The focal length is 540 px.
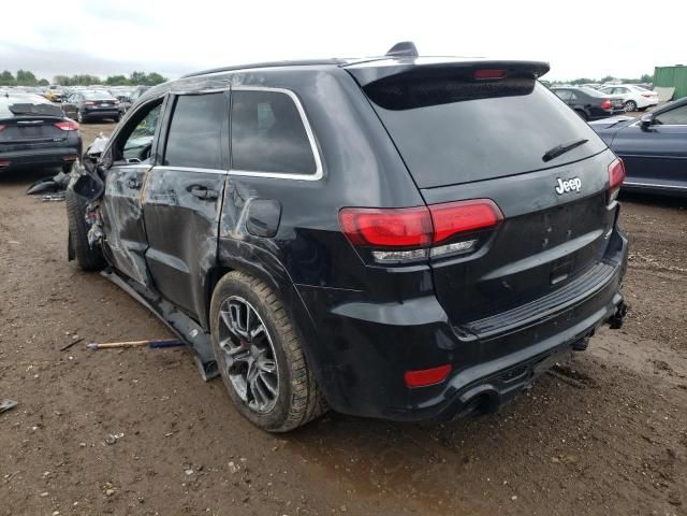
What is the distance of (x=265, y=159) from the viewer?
2596mm

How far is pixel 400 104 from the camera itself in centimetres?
228

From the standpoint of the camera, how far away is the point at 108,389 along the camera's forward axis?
10.9ft

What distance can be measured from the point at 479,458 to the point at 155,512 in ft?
4.96

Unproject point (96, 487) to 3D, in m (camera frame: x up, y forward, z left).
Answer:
(-1.07, 2.54, 1.15)

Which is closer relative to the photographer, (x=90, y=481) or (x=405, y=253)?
(x=405, y=253)

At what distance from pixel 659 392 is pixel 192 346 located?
9.11ft

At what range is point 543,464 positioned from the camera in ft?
8.41

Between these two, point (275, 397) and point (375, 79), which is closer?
point (375, 79)

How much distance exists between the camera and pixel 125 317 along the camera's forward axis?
4348 millimetres

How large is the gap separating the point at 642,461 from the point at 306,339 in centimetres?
169

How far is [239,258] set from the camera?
2.60 metres

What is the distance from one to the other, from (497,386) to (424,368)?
0.37 m

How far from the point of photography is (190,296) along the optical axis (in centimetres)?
329

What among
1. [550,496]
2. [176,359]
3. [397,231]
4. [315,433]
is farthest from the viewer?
[176,359]

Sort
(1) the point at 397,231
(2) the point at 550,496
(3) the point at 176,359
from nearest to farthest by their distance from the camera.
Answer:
(1) the point at 397,231 → (2) the point at 550,496 → (3) the point at 176,359

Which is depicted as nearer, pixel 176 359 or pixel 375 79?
pixel 375 79

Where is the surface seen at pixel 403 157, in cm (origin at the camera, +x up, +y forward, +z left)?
(39, 212, -23)

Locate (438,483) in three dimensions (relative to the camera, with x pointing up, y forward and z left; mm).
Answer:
(-1029, 2490, -435)

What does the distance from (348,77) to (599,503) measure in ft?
6.92

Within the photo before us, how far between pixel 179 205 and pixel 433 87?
1.58 metres

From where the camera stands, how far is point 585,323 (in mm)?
2580

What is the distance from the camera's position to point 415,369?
82.4 inches
